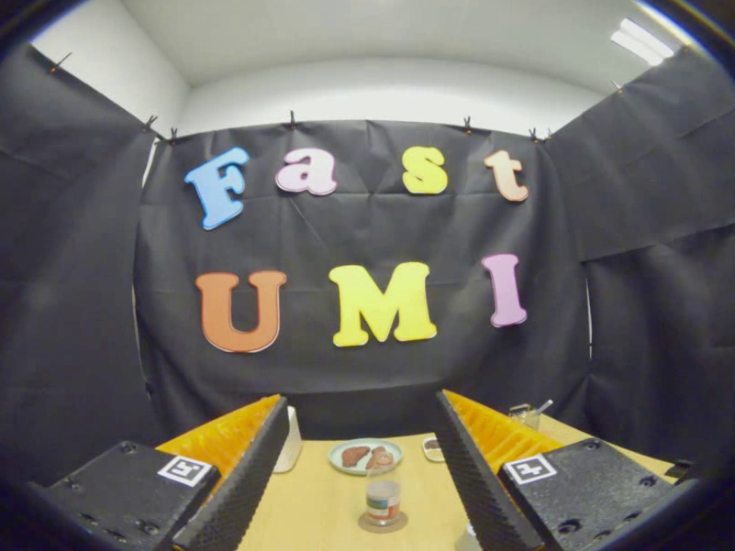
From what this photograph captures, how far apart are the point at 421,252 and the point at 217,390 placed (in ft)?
2.898

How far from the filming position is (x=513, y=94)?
5.321 ft

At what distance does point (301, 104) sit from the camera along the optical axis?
1.579 meters

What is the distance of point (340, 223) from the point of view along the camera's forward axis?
3.364 ft

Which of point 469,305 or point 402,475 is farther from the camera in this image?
point 469,305

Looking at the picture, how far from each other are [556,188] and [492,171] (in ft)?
1.114

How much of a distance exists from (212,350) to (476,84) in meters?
2.396

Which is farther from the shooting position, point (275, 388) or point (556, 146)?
point (556, 146)

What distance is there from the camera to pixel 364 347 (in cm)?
92.3

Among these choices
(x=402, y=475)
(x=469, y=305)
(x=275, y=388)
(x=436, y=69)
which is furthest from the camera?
(x=436, y=69)

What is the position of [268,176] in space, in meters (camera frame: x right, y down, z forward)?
(-0.376, -0.437, 1.050)

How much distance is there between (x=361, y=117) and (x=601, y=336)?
150.5 cm

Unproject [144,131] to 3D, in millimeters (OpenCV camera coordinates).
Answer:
(-969, -737, 891)

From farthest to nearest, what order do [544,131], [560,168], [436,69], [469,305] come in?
[436,69], [544,131], [560,168], [469,305]

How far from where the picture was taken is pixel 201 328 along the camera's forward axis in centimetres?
89.3

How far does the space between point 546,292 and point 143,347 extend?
5.046ft

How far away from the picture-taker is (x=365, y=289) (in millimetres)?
973

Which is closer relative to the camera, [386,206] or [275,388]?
[275,388]

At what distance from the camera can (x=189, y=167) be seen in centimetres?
102.7

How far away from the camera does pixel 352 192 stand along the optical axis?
1064 mm

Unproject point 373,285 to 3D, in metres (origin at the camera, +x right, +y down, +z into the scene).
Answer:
(0.021, 0.038, 0.980)

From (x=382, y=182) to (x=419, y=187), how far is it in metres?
0.145

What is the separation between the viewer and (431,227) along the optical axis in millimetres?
1064
